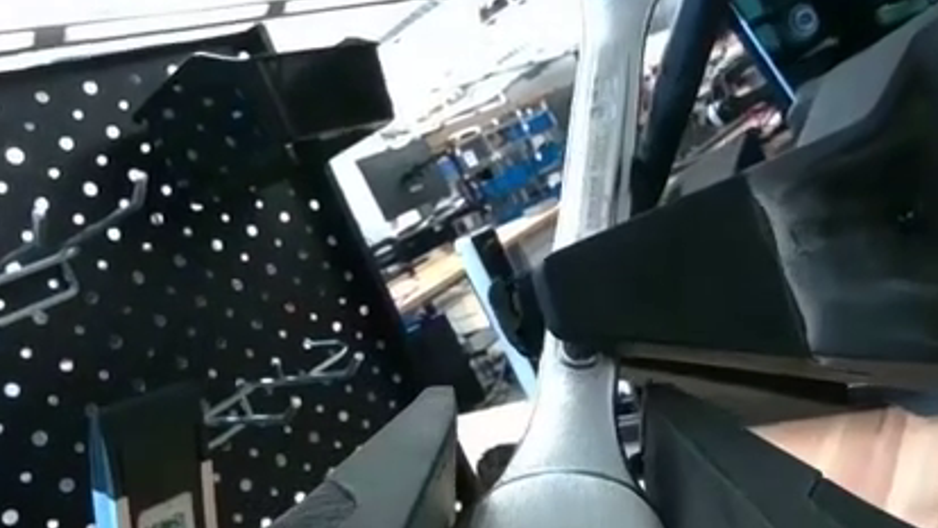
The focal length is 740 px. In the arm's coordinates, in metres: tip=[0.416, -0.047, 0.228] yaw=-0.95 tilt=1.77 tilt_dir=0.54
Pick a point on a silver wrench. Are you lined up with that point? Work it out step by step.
Silver wrench: at (574, 433)
Going straight down, the gripper lands at: (562, 421)
Error right in the picture: about 0.001 m
Error up in the picture: about -0.011 m
Picture right, in the arm's axes = (cos(yaw), sin(yaw)) = (cos(-0.95), sin(-0.95)) = (0.582, -0.813)
Picture up, in the arm's axes = (-sin(yaw), cos(yaw)) = (0.813, 0.582)
Move = error right * picture right + error up * picture up = 0.001 * (0.582, -0.813) + (-0.011) * (0.813, 0.582) = (-0.008, -0.007) m
New position = tip + move = (0.416, -0.047) + (-0.008, -0.007) = (0.408, -0.054) m
Distance to move = sqrt((-0.008)^2 + (-0.007)^2) = 0.011 m
Lined up (within 0.02 m)? 0.011 < 0.02, so yes
